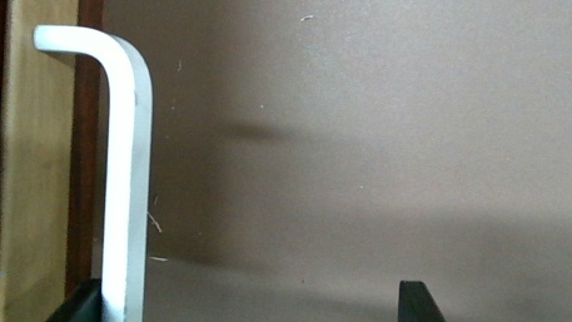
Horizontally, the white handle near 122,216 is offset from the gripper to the left.
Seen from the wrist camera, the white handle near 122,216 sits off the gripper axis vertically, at 3 centimeters up.
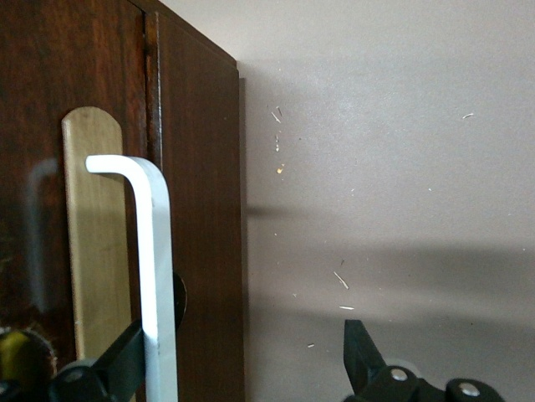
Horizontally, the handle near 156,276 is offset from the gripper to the left.
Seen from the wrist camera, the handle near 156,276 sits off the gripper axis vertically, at 4 centimeters up.
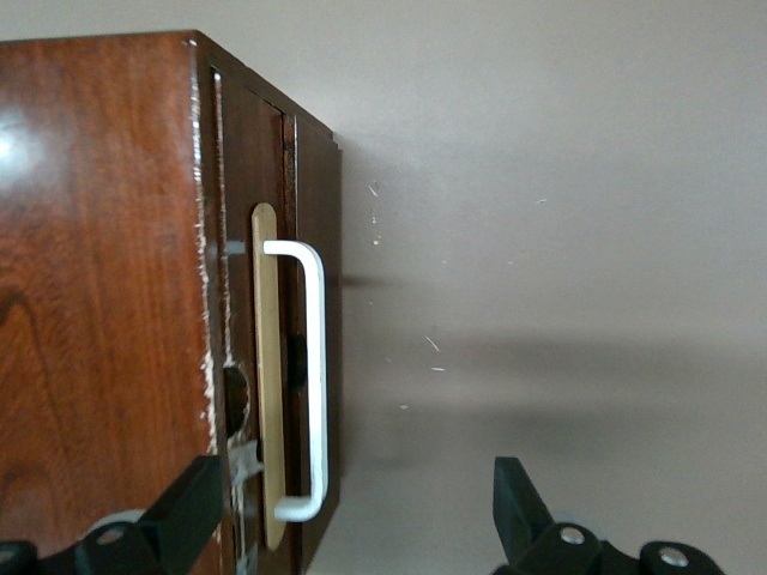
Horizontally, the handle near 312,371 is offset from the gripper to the left.
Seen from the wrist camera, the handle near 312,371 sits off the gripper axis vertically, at 1 centimeter up.
